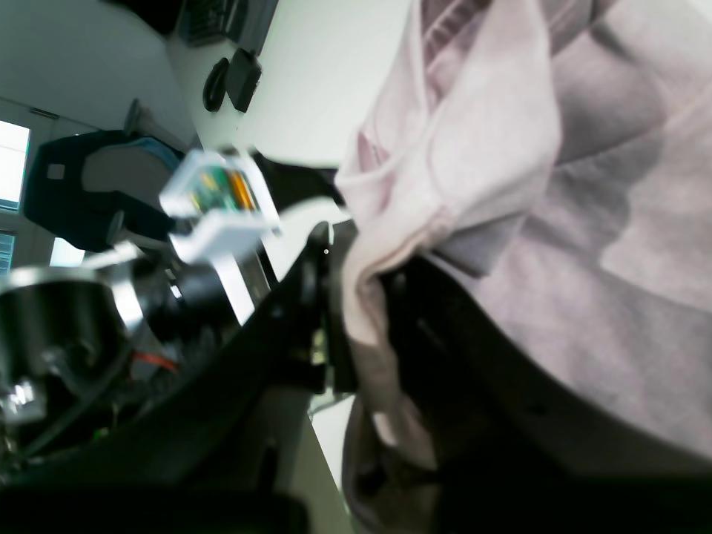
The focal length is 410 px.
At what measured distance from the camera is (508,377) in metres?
0.063

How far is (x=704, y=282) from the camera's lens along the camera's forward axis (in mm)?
180

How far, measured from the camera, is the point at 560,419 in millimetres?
55

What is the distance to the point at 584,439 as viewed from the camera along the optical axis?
52 mm
